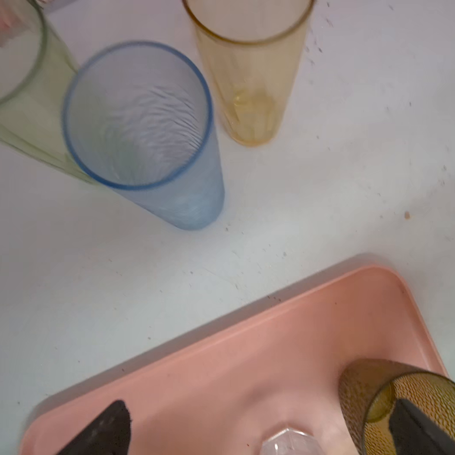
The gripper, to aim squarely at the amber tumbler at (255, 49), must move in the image up.
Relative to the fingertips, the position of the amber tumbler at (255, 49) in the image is higher.
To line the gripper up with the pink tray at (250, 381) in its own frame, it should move 7 mm left and 135 mm down.
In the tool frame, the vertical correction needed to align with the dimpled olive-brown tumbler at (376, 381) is 70 mm down.
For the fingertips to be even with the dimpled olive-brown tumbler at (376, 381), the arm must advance 75 mm.
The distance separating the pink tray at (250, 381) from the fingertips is 189 mm.
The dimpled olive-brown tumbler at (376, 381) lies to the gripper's right.
